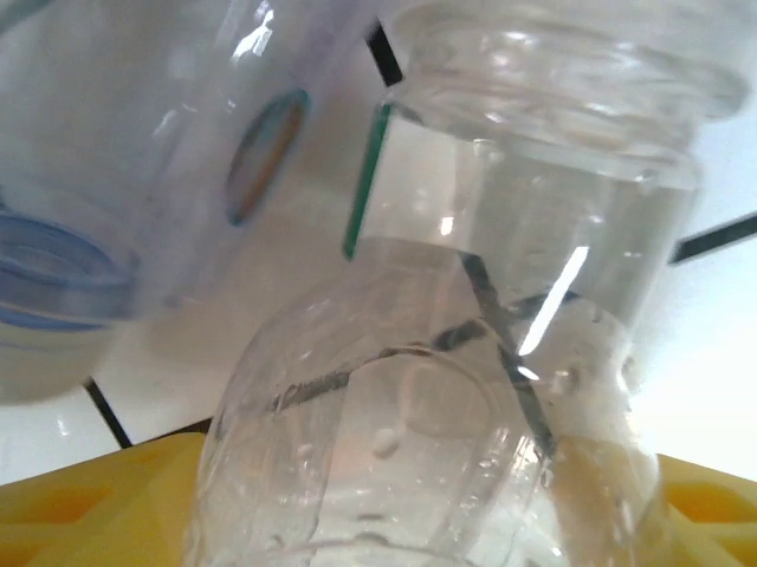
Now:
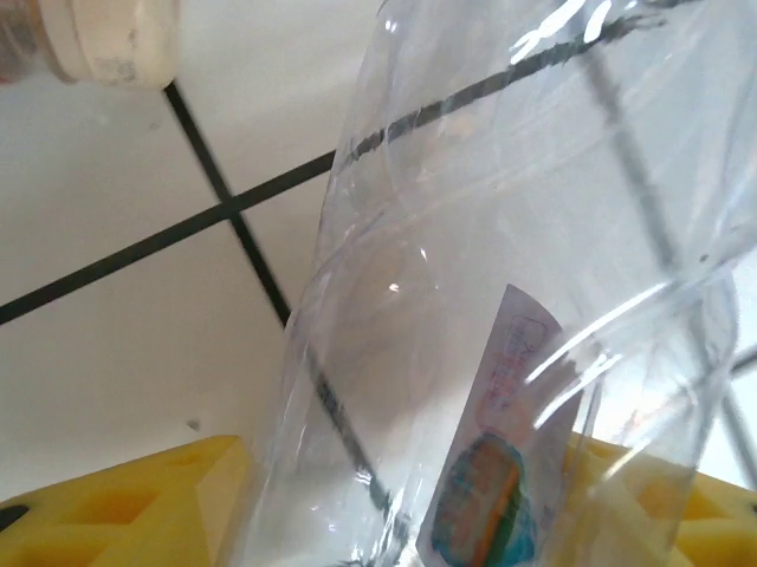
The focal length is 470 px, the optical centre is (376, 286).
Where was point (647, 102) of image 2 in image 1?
out of view
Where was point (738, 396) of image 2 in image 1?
out of view
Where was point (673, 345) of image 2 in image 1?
out of view
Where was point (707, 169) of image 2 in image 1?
out of view
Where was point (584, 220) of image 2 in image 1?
out of view
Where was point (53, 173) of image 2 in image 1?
out of view
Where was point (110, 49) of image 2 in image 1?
out of view
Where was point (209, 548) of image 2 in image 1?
on the gripper
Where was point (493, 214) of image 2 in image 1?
out of view
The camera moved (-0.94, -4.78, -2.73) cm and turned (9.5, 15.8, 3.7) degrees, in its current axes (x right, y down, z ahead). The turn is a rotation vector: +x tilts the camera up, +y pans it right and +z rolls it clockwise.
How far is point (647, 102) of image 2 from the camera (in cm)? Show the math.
In image 1: out of view, so can't triangulate
Depth by eye: about 12.2 cm
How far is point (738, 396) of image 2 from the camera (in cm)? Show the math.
In image 1: out of view, so can't triangulate
Depth by eye: about 13.3 cm
